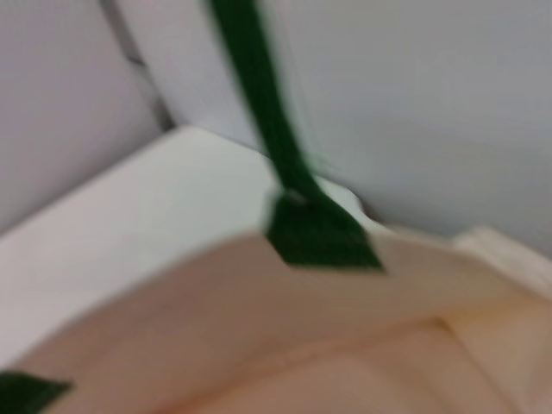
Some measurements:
Along the optical axis, the spot at pixel (x=343, y=84) is offset behind the spot at pixel (x=457, y=64) by 0.108 m.
Along the optical axis, the spot at pixel (x=152, y=134) is offset behind the spot at pixel (x=436, y=125) by 0.446 m.
Along the optical axis, the spot at pixel (x=126, y=222) is offset behind the spot at pixel (x=388, y=173) by 0.172 m.
